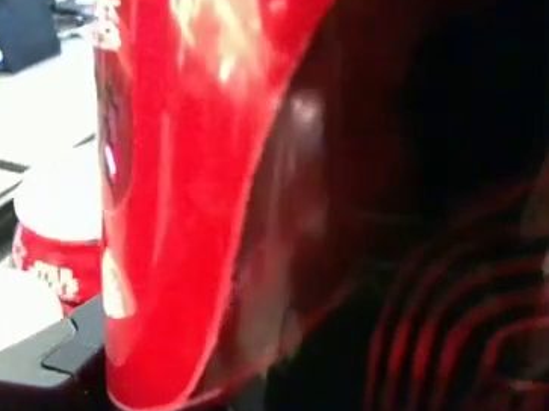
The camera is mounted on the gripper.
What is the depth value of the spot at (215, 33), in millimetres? ~45mm
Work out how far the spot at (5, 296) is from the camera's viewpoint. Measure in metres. ~0.115m
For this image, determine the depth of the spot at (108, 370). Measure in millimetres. ~63mm
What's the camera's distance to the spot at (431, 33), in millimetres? ~42mm
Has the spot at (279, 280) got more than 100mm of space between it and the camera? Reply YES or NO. NO
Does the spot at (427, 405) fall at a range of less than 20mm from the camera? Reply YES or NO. NO
